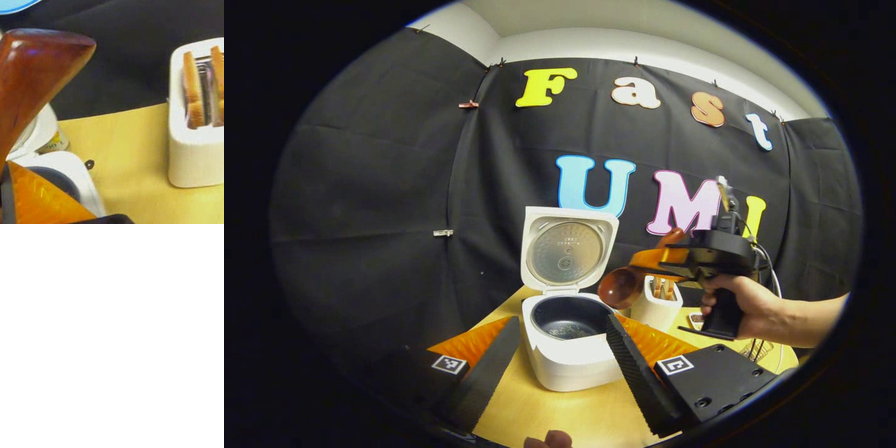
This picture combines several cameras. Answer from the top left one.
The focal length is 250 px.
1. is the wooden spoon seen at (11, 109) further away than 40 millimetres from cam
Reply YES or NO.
YES.
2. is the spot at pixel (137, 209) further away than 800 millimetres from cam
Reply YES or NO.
NO.
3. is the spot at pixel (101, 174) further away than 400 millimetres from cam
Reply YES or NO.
YES.
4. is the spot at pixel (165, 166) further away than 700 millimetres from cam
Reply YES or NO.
NO.
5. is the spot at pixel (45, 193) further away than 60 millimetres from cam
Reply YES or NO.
YES.
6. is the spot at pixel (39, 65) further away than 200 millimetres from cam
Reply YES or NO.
NO.
